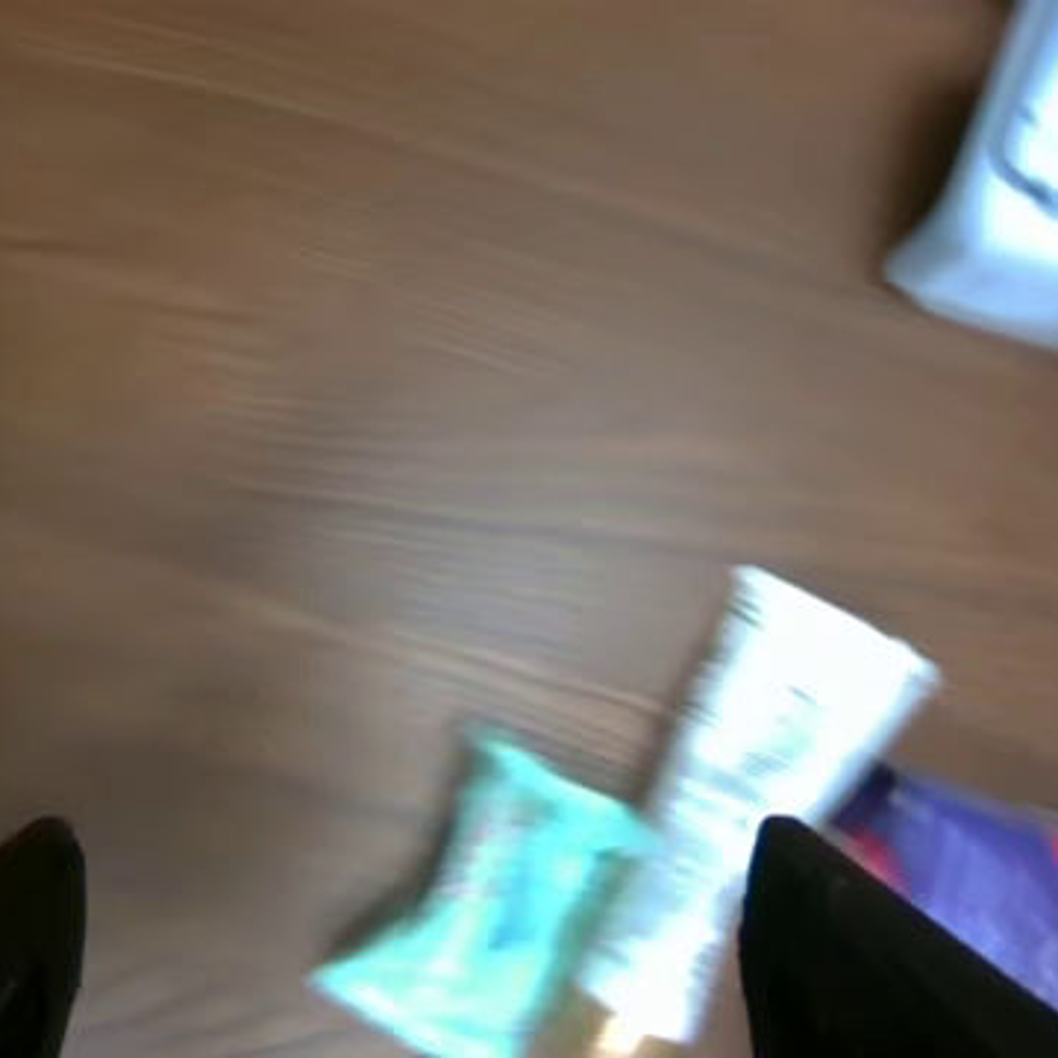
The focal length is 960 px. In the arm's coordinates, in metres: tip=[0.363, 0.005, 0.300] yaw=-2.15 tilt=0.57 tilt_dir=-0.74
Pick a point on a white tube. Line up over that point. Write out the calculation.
White tube: at (809, 689)
Spot straight below the gripper: (318, 692)
Gap right in the picture ≈ 0.202 m
Gap up in the picture ≈ 0.004 m
Picture right, in the arm's axes = (cos(yaw), sin(yaw)) = (cos(-2.15), sin(-2.15)) = (-0.547, -0.837)
Picture up, in the arm's axes = (-sin(yaw), cos(yaw)) = (0.837, -0.547)
Move = gap right × picture right + gap up × picture up = 0.202 × (-0.547, -0.837) + 0.004 × (0.837, -0.547) = (-0.107, -0.171) m
Goal = tip + move = (0.363, 0.005) + (-0.107, -0.171) = (0.256, -0.166) m
Distance to move = √((-0.107)² + (-0.171)²) = 0.202 m
Lined up to begin with (within 0.02 m)? 0.202 ≥ 0.02, so no
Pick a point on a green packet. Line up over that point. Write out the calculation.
Green packet: at (448, 980)
Spot straight below the gripper: (318, 692)
Gap right in the picture ≈ 0.051 m
Gap up in the picture ≈ -0.107 m
Picture right, in the arm's axes = (cos(yaw), sin(yaw)) = (cos(-2.15), sin(-2.15)) = (-0.547, -0.837)
Picture up, in the arm's axes = (-sin(yaw), cos(yaw)) = (0.837, -0.547)
Move = gap right × picture right + gap up × picture up = 0.051 × (-0.547, -0.837) + (-0.107) × (0.837, -0.547) = (-0.117, 0.016) m
Goal = tip + move = (0.363, 0.005) + (-0.117, 0.016) = (0.246, 0.021) m
Distance to move = √((-0.117)² + 0.016²) = 0.118 m
Lined up to begin with (within 0.02 m)? 0.118 ≥ 0.02, so no
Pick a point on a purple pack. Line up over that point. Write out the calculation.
Purple pack: at (1050, 897)
Spot straight below the gripper: (318, 692)
Gap right in the picture ≈ 0.279 m
Gap up in the picture ≈ -0.073 m
Picture right, in the arm's axes = (cos(yaw), sin(yaw)) = (cos(-2.15), sin(-2.15)) = (-0.547, -0.837)
Picture up, in the arm's axes = (-sin(yaw), cos(yaw)) = (0.837, -0.547)
Move = gap right × picture right + gap up × picture up = 0.279 × (-0.547, -0.837) + (-0.073) × (0.837, -0.547) = (-0.214, -0.194) m
Goal = tip + move = (0.363, 0.005) + (-0.214, -0.194) = (0.149, -0.189) m
Distance to move = √((-0.214)² + (-0.194)²) = 0.289 m
Lined up to begin with (within 0.02 m)? 0.289 ≥ 0.02, so no
